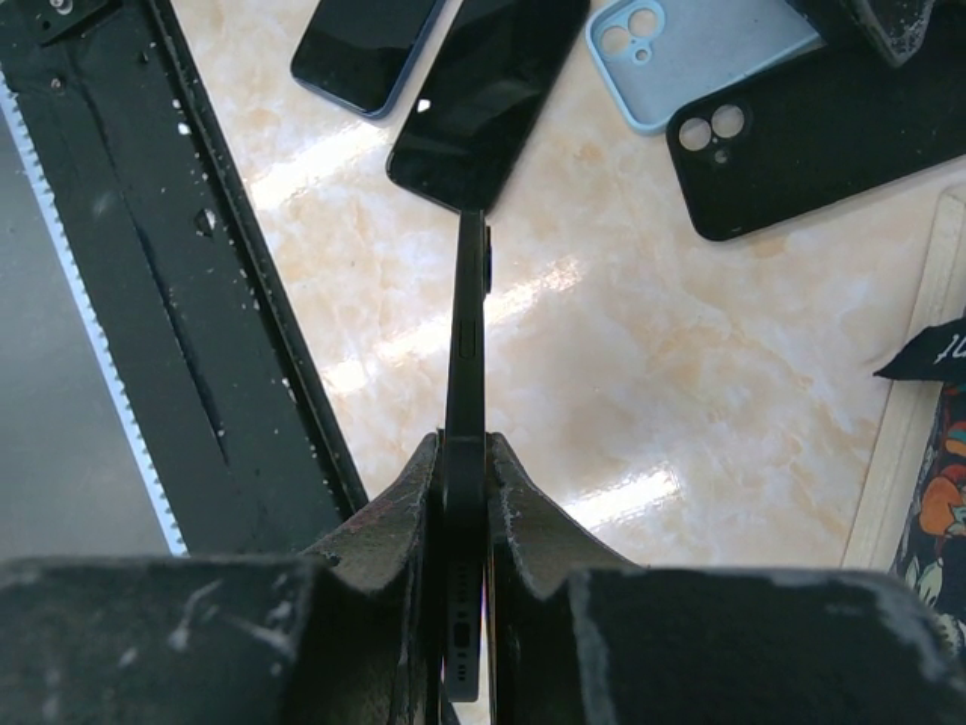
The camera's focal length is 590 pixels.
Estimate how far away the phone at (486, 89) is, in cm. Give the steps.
Real span: about 7.0 cm
Endpoints: (435, 64), (538, 115)
Span in pixels = sqrt((538 - 435)^2 + (115 - 64)^2) = 115 px
Distance from the camera = focal length * real span / span in pixels = 590 * 7.0 / 115 = 35.9 cm
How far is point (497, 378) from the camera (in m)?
0.36
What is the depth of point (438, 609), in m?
0.11
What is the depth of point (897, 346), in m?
0.31
